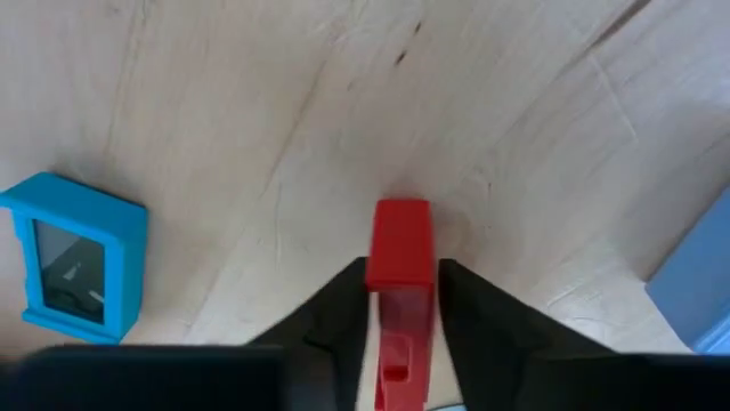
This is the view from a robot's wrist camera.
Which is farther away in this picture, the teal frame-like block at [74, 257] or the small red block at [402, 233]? teal frame-like block
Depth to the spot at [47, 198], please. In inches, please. 4.3
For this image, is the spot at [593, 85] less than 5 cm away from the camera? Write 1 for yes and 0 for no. 0
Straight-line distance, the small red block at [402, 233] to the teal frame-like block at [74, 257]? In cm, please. 11.2
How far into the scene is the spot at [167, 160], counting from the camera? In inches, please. 4.4
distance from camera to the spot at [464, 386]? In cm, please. 8.3
